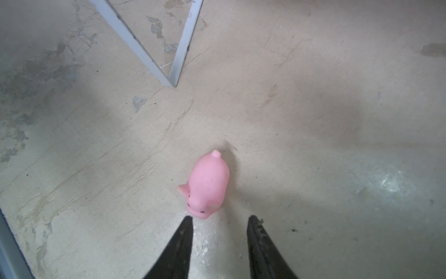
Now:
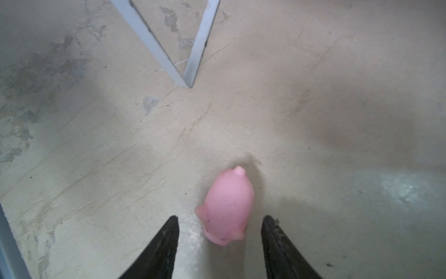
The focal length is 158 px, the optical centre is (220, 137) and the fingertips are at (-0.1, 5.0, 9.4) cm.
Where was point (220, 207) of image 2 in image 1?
[199, 185]
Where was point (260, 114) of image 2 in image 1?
[236, 107]
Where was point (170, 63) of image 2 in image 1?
[155, 66]
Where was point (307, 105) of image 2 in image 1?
[275, 98]
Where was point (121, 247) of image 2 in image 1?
[114, 231]
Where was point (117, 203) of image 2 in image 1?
[110, 193]
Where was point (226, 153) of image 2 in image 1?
[207, 142]
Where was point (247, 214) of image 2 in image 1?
[222, 189]
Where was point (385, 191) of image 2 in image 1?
[337, 166]
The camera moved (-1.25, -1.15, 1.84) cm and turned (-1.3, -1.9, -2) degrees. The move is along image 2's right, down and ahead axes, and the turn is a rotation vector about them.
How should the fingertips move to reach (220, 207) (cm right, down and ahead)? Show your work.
Match in image 1: (199, 185)
Lens distortion: small
Without the rotation = (199, 185) rotated by (1.3, 1.9, 2) degrees = (203, 180)
Parallax in y = 180 − 207 = -27 px
Pixels from centre = 180 − 137 = 43 px
Depth = (focal length × move down − pixels from centre × move ahead) ÷ parallax = (158 × (-1.15) − 43 × 1.84) ÷ (-27) = (-181.7 − 79.12) ÷ (-27) = -260.82 ÷ (-27) = 9.7 cm
Right of the camera ≈ 0.0 cm
Down from the camera ≈ 4.0 cm
From the fingertips = (right, down, depth) − fingertips = (0.0, 4.0, 9.7) − (-0.1, 5.0, 9.4) = (0.1, -1.0, 0.3) cm
Would the fingertips close on that exact spot? maybe
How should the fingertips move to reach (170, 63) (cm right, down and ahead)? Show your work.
Match in image 1: (155, 66)
Lens distortion: small
Without the rotation = (155, 66) rotated by (1.3, 1.9, 2) degrees = (163, 60)
Parallax in x = 163 − 170 = -7 px, too small to triangulate
Estimated depth ≈ 11.1 cm
Right of the camera ≈ -3.6 cm
Down from the camera ≈ -4.9 cm
From the fingertips = (right, down, depth) − fingertips = (-3.6, -4.9, 11.1) − (-0.1, 5.0, 9.4) = (-3.5, -9.9, 1.7) cm
Would the fingertips close on that exact spot? no
